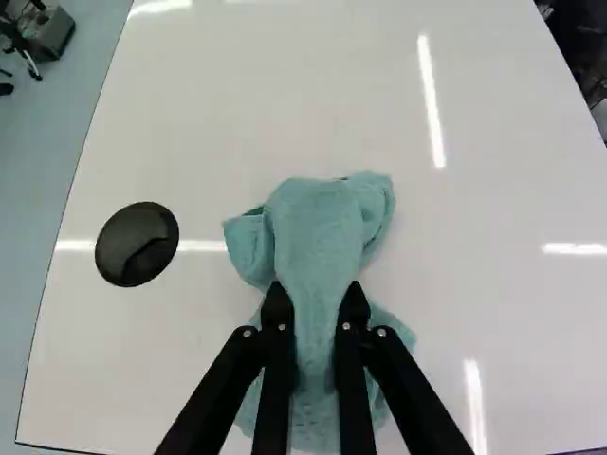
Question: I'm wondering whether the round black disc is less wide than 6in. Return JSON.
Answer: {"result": true}

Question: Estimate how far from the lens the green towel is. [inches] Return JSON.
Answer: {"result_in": 5.3}

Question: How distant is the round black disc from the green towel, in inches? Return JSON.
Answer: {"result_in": 8.2}

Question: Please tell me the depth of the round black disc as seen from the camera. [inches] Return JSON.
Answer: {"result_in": 9.0}

